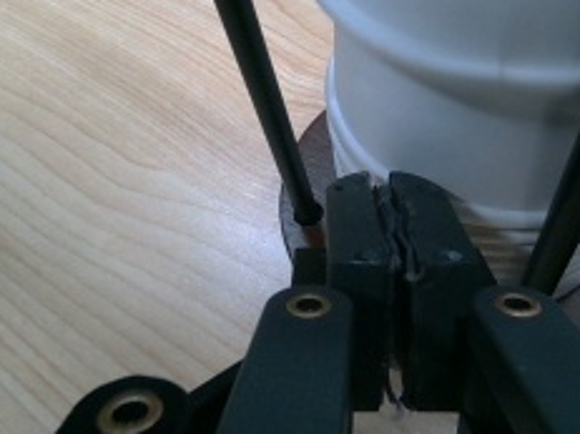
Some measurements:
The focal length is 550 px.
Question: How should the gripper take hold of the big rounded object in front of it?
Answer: Gently, without squeezing too hard

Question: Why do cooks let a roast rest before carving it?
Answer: Resting helps the meat hold on to its juices when it's cut.

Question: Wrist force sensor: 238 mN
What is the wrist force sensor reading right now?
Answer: The wrist force sensor reads 238 mN.

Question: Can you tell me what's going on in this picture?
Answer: A black gripper with its jaws nearly closed is in front of a white, ridged, rounded object on a dark base, with thin black rods beside it, on a wood-grain surface.

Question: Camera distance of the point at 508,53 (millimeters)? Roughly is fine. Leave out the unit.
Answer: 63

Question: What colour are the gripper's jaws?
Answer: Black

